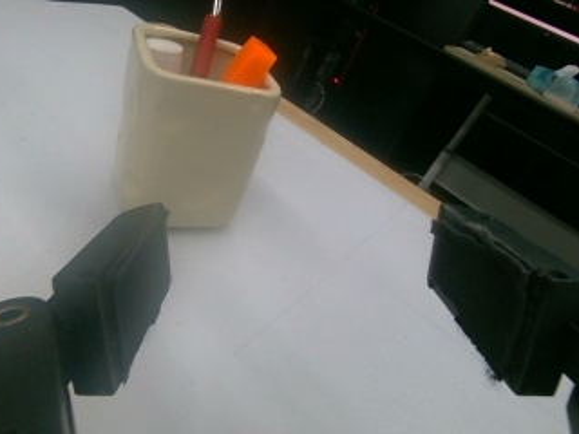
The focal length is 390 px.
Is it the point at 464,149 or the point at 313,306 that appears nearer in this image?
the point at 313,306

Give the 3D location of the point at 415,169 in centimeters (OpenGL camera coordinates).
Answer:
(53.9, 20.6, -172.0)

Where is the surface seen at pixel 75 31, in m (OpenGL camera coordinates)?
(-0.258, 0.223, -0.457)

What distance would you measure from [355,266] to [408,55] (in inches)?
61.23

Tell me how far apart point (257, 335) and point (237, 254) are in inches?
2.54

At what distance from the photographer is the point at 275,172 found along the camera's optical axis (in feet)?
1.23

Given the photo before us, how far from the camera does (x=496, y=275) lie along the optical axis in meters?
0.08

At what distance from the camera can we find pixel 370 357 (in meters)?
0.25

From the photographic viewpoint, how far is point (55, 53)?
1.303 feet

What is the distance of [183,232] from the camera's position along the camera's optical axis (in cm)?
26.8

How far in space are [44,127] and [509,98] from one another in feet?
3.33

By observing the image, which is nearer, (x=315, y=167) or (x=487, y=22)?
(x=315, y=167)

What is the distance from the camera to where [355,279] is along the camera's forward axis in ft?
0.98

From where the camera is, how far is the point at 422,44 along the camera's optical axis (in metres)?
1.02

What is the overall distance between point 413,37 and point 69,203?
3.329ft

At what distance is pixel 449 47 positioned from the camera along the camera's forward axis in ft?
3.79

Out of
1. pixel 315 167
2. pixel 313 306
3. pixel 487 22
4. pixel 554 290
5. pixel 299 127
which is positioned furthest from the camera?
pixel 487 22

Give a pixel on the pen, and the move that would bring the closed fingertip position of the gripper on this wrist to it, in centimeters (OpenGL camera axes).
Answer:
(207, 40), offset (-5.5, 11.9, -13.4)
